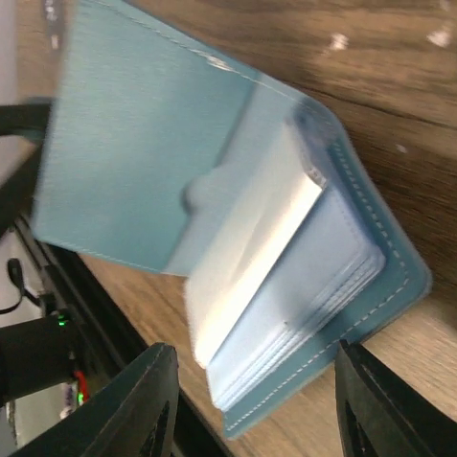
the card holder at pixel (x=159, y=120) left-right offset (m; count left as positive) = 0.03
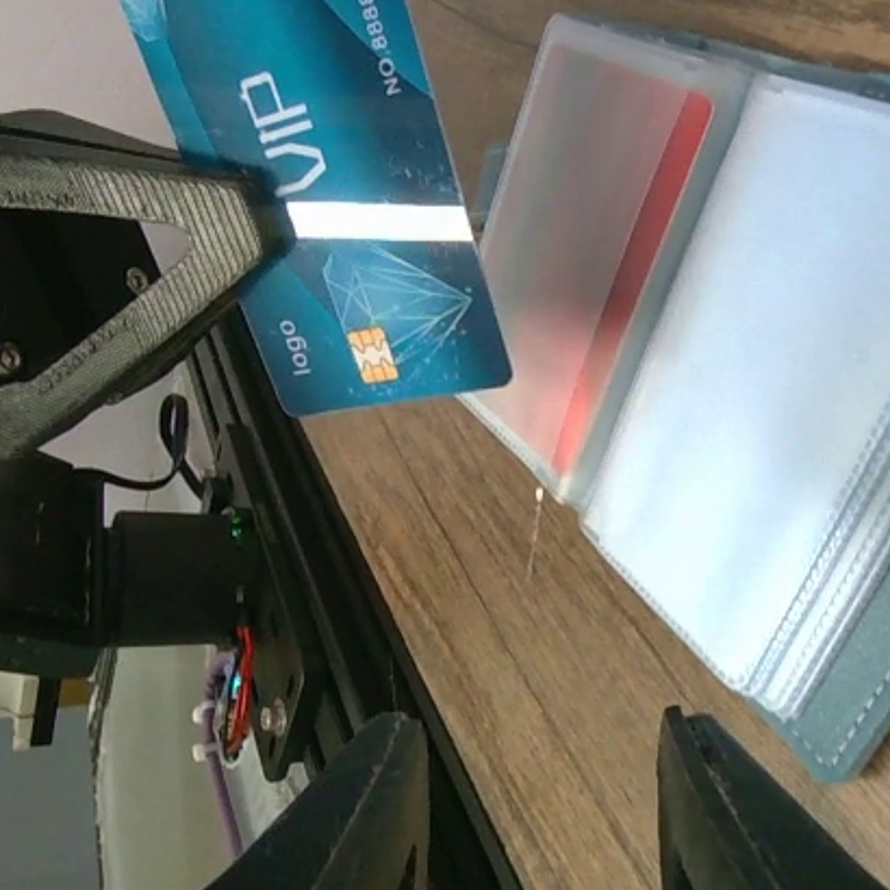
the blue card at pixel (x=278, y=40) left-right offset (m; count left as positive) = 0.04
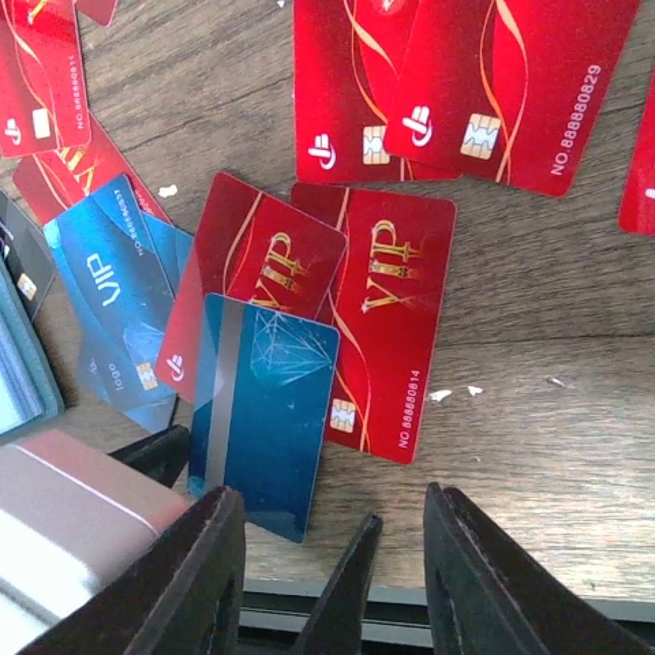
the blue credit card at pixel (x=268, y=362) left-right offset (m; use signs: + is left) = 0.02
